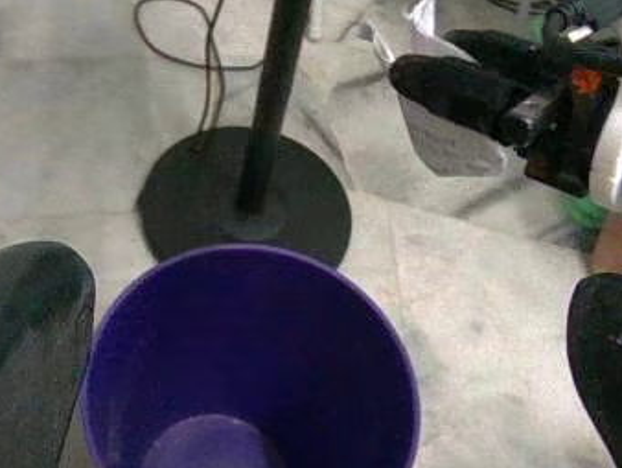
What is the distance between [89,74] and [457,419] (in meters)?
0.703

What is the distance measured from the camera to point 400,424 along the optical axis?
621mm

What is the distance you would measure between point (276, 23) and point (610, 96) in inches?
21.69

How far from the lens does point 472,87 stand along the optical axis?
308mm

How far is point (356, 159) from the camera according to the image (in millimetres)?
1115

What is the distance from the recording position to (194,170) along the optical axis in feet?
3.325

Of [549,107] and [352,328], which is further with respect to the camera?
[352,328]

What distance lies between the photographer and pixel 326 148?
1.116 m

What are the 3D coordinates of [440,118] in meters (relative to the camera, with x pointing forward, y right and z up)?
(0.339, 0.058, 0.051)

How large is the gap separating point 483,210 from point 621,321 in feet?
3.443

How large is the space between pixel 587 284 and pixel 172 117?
1023mm

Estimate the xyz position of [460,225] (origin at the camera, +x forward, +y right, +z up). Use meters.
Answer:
(1.092, 0.215, 0.010)

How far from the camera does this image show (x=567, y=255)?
1.112 meters

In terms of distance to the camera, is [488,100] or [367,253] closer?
[488,100]

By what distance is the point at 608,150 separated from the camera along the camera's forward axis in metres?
0.275

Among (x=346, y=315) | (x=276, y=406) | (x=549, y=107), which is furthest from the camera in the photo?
(x=276, y=406)

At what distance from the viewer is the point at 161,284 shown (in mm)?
632

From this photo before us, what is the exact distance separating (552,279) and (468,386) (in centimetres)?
23.0

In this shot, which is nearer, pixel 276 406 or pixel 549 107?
pixel 549 107

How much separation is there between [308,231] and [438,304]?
0.658 feet

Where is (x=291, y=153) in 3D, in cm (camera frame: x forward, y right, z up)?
(106.7, -2.8, 11.2)

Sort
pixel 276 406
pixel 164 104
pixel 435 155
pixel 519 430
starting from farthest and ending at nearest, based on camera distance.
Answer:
pixel 164 104, pixel 519 430, pixel 276 406, pixel 435 155

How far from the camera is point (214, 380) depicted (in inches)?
31.88
